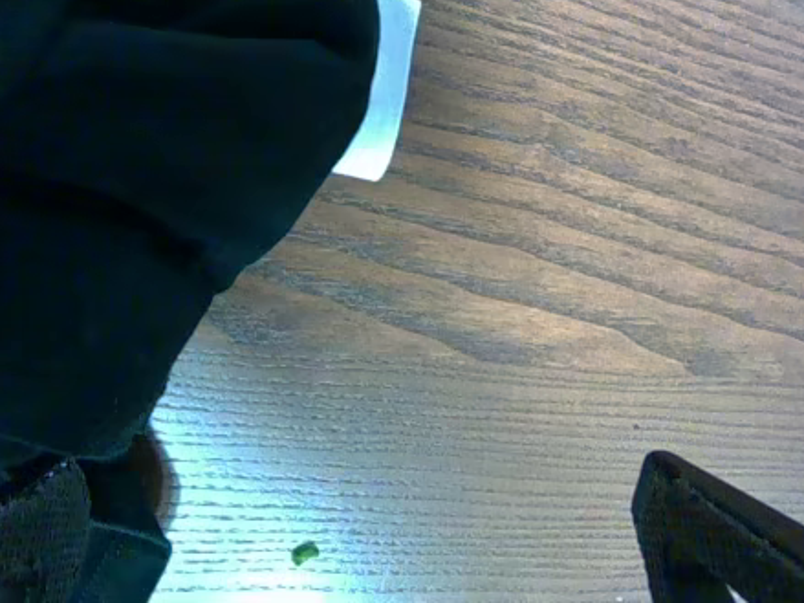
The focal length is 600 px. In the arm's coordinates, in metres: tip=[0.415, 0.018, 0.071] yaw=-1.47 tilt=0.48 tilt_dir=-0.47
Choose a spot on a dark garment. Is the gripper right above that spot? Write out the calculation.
Dark garment: pixel (61, 114)
Spot straight below the gripper: (269, 374)
Error right in the picture ≈ -0.048 m
Error up in the picture ≈ 0.063 m
Picture right, in the arm's axes = (cos(yaw), sin(yaw)) = (cos(-1.47), sin(-1.47)) = (0.101, -0.995)
Picture up, in the arm's axes = (-sin(yaw), cos(yaw)) = (0.995, 0.101)
Move = error right × picture right + error up × picture up = -0.048 × (0.101, -0.995) + 0.063 × (0.995, 0.101) = (0.058, 0.054) m
Target = tip + move = (0.415, 0.018) + (0.058, 0.054) = (0.473, 0.072) m
Length of the move = √(0.058² + 0.054²) = 0.079 m
Lined up (within 0.02 m)? 0.079 ≥ 0.02, so no
